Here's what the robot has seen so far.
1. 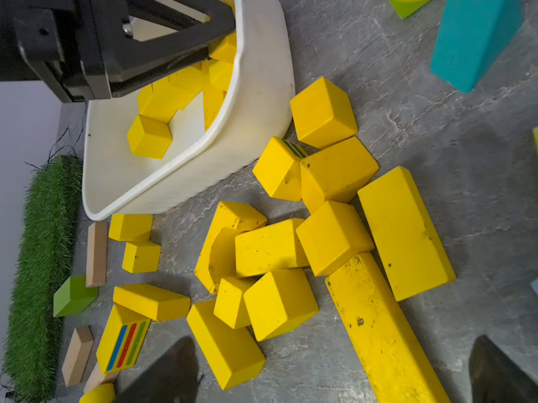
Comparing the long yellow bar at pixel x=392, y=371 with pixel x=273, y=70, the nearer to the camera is the long yellow bar at pixel x=392, y=371.
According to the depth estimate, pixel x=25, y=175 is 71.8 cm from the camera.
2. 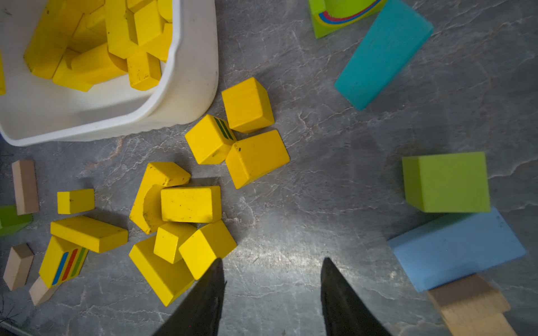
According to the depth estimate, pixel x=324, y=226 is 15.4 cm from the camera.
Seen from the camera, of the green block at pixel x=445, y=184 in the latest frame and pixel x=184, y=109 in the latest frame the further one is pixel x=184, y=109 in the latest frame.
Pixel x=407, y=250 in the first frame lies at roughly 15.1 cm from the camera.
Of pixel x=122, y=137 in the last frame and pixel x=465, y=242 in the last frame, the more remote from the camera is pixel x=122, y=137 in the last frame.
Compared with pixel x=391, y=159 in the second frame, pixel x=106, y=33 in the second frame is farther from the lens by 6.7 cm.
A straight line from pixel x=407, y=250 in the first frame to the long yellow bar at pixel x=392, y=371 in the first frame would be 5.7 cm long.
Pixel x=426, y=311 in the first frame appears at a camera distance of 15.6 cm.
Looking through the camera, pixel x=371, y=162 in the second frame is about 14.3 cm away.
